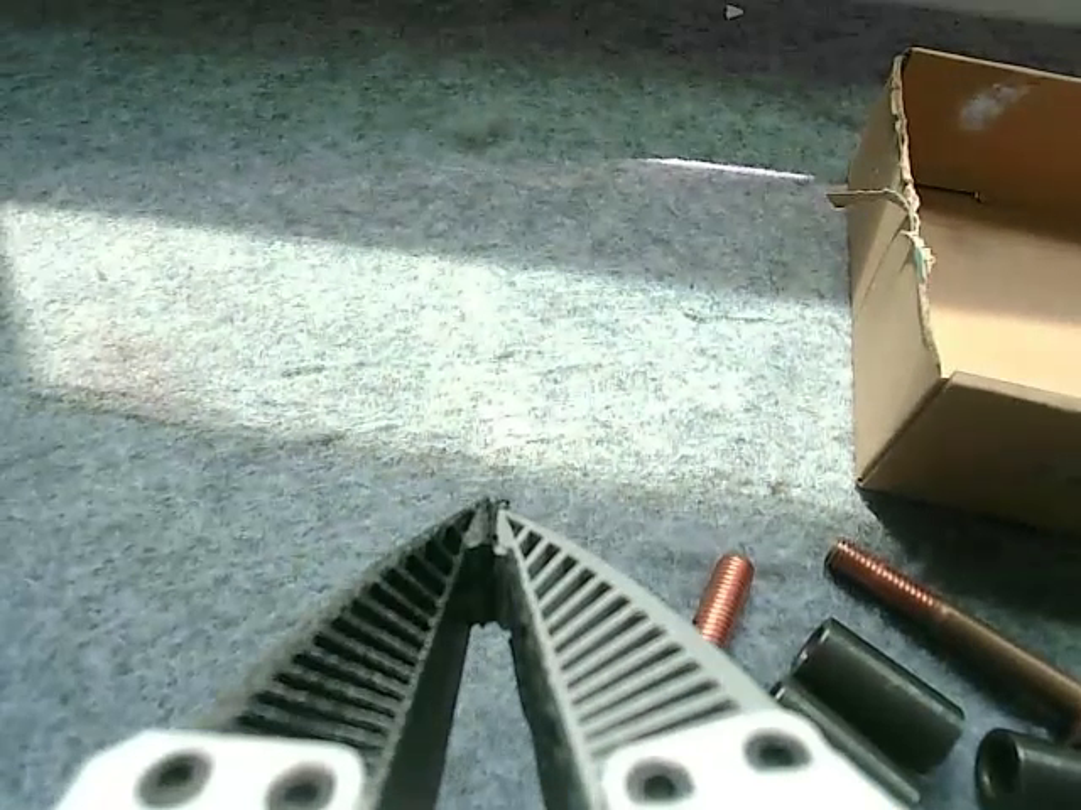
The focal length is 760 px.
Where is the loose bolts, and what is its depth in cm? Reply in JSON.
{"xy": [725, 594], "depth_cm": 19.2}
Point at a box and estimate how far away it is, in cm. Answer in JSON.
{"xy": [972, 388], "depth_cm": 17.8}
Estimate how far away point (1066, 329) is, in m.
0.264
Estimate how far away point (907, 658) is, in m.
0.194
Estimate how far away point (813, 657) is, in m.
0.177
